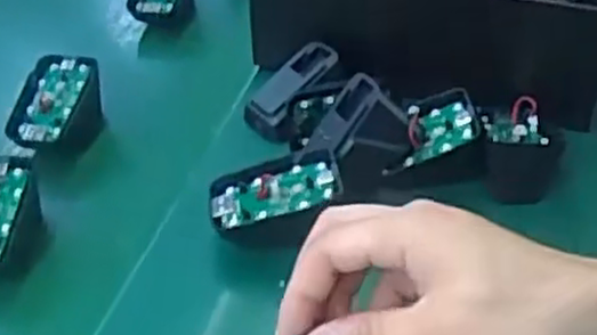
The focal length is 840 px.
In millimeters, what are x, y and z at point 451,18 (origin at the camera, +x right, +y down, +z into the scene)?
(93, -91, 509)

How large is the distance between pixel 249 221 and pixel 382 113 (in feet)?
0.32

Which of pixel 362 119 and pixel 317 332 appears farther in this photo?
pixel 362 119

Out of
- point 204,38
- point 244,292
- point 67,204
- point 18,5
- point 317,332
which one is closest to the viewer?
point 317,332

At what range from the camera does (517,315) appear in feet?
0.92

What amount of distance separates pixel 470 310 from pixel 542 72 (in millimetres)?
273

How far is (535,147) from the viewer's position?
0.46 m

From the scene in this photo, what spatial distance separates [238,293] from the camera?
1.462ft

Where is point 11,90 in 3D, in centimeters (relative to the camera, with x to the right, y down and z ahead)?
(-44.5, -12.0, 129.4)

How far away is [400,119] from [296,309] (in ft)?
0.54

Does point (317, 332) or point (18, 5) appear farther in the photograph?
point (18, 5)

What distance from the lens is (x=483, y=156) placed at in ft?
1.53

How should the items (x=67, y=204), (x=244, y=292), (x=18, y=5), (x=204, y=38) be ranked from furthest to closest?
1. (x=18, y=5)
2. (x=204, y=38)
3. (x=67, y=204)
4. (x=244, y=292)

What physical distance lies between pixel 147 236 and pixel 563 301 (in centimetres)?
28.1

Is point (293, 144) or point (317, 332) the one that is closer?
point (317, 332)

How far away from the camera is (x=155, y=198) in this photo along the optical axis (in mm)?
517

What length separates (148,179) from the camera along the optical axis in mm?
529

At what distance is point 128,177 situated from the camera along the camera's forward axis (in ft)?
1.73

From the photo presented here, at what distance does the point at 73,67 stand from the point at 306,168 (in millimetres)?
188

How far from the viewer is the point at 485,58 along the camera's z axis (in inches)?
20.60

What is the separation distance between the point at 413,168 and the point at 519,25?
11.1cm

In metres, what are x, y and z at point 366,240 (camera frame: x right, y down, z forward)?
(0.026, 0.028, 0.315)

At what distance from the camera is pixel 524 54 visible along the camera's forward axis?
1.680 ft
